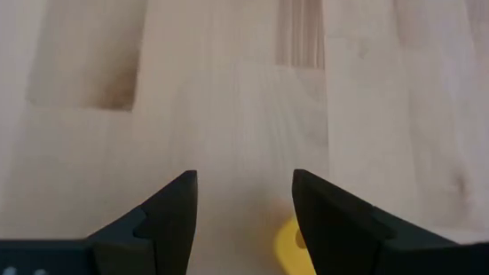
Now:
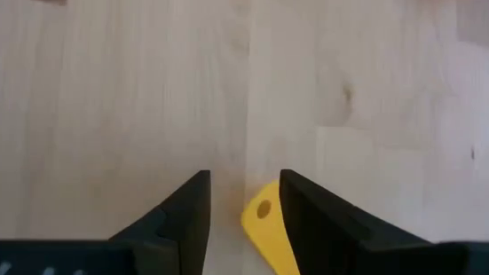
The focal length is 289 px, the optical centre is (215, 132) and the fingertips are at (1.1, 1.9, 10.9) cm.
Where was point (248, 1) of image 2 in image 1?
[322, 83]
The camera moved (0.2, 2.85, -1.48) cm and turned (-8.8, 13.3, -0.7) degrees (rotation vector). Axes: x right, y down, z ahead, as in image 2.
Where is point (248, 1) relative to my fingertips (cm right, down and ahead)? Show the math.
Match in image 1: (322, 83)
Lens distortion: small
With the camera's turn undone = (322, 83) rotated by (8.8, -13.3, 0.7) degrees = (254, 41)
Shift in y = 41 - 1 = 40 px
Pixels from centre = 41 - 132 = -91 px
Depth = (focal length * move down - pixels from centre * move ahead) / shift = (289 * 2.85 - (-91) * (-1.48)) / 40 = (823.65 - 134.68) / 40 = 688.97 / 40 = 17.2 cm
Right of the camera = (x - centre x) * depth / focal length = (248 - 215) * 17.2 / 289 = 2.0 cm
Down from the camera = (y - centre y) * depth / focal length = (1 - 132) * 17.2 / 289 = -7.8 cm
Offset = (right, down, depth) - fingertips = (2.0, -7.8, 17.2) - (1.1, 1.9, 10.9) = (0.9, -9.7, 6.3) cm
Would the fingertips close on that exact spot? no
